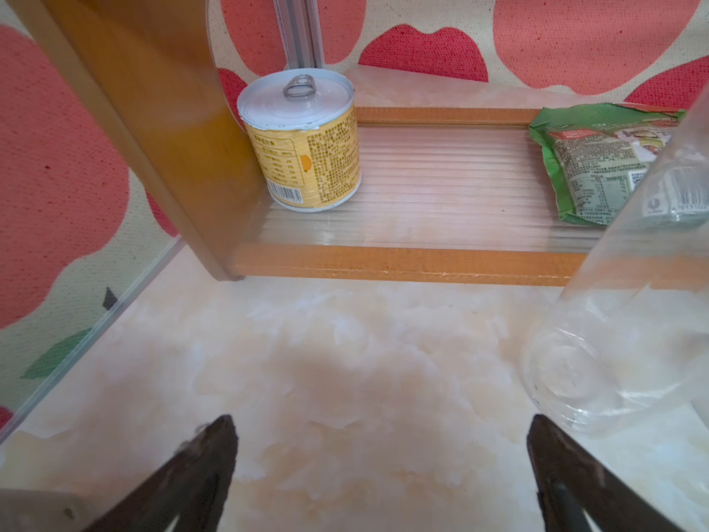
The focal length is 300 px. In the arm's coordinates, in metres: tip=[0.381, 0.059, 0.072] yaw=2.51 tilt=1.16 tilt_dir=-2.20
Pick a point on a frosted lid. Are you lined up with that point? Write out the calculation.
Frosted lid: at (298, 98)
Spot straight below the gripper: (384, 459)
Gap right in the image ~ -0.055 m
Gap up in the image ~ 0.174 m
Image right, in the arm's axes = (cos(yaw), sin(yaw)) = (cos(2.51), sin(2.51)) = (-0.807, 0.590)
Image up, in the arm's axes = (-sin(yaw), cos(yaw)) = (-0.590, -0.807)
Move = gap right * image right + gap up * image up = -0.055 * (-0.807, 0.590) + 0.174 * (-0.590, -0.807) = (-0.058, -0.173) m
New position = tip + move = (0.381, 0.059) + (-0.058, -0.173) = (0.323, -0.114) m
Length of the move = sqrt((-0.058)**2 + (-0.173)**2) = 0.182 m
Lined up (within 0.02 m)? 0.182 >= 0.02, so no
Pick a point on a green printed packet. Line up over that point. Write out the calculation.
Green printed packet: at (602, 142)
Spot straight below the gripper: (384, 459)
Gap right in the image ~ 0.164 m
Gap up in the image ~ 0.182 m
Image right, in the arm's axes = (cos(yaw), sin(yaw)) = (cos(2.51), sin(2.51)) = (-0.807, 0.590)
Image up, in the arm's axes = (-sin(yaw), cos(yaw)) = (-0.590, -0.807)
Move = gap right * image right + gap up * image up = 0.164 * (-0.807, 0.590) + 0.182 * (-0.590, -0.807) = (-0.240, -0.050) m
New position = tip + move = (0.381, 0.059) + (-0.240, -0.050) = (0.141, 0.009) m
Length of the move = sqrt((-0.240)**2 + (-0.050)**2) = 0.245 m
Lined up before moving (within 0.02 m)? 0.245 >= 0.02, so no
